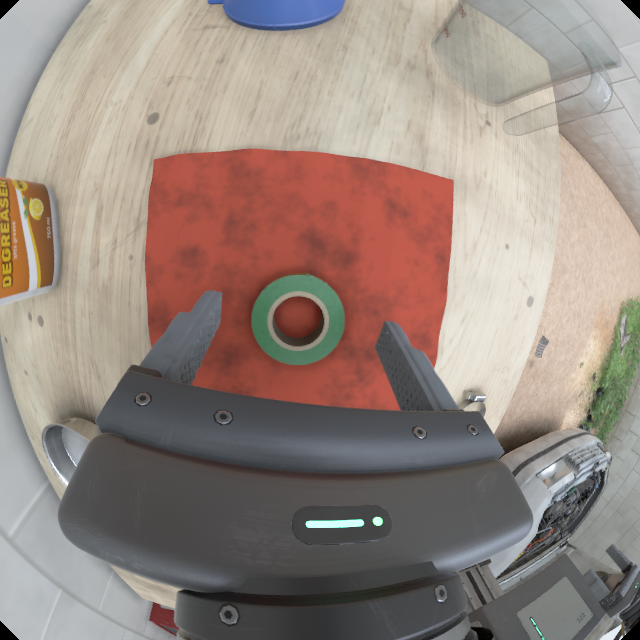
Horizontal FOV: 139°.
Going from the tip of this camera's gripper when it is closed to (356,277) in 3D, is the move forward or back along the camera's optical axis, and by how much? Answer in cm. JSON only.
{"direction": "forward", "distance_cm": 3.5}

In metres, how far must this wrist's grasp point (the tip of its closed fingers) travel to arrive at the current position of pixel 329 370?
0.068

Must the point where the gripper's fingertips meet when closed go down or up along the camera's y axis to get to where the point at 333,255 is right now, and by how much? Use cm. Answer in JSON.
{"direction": "up", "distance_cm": 4.7}

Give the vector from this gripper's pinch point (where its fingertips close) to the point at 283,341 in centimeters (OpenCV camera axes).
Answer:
(-1.5, 1.4, 2.5)

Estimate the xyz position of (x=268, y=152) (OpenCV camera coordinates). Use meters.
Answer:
(-0.036, -0.117, 0.158)

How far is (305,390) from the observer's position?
20.7 cm

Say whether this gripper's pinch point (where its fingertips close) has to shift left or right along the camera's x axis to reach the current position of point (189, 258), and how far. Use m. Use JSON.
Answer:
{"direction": "left", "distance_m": 0.085}

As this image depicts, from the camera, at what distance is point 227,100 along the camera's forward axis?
0.144 m

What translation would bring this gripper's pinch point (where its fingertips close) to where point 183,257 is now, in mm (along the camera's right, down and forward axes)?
(-90, -46, 19)

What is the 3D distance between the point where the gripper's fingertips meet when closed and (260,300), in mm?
35

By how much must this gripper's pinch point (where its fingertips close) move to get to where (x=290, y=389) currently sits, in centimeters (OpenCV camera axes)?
(-1.4, 5.5, 5.3)

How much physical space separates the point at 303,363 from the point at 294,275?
61mm

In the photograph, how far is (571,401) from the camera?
62.79 inches

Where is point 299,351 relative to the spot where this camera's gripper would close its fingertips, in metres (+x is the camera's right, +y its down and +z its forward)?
(-0.004, 0.021, 0.027)

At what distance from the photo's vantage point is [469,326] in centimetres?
21.2

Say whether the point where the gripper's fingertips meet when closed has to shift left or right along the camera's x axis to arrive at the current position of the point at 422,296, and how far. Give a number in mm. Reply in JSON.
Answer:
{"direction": "right", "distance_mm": 91}

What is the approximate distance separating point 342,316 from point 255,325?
2.29 inches

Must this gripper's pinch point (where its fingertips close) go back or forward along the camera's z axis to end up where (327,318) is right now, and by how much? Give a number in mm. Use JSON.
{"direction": "forward", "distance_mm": 23}

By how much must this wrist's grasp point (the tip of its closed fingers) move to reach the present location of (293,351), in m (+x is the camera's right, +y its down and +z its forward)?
(-0.008, 0.021, 0.026)

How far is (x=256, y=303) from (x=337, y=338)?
0.059m
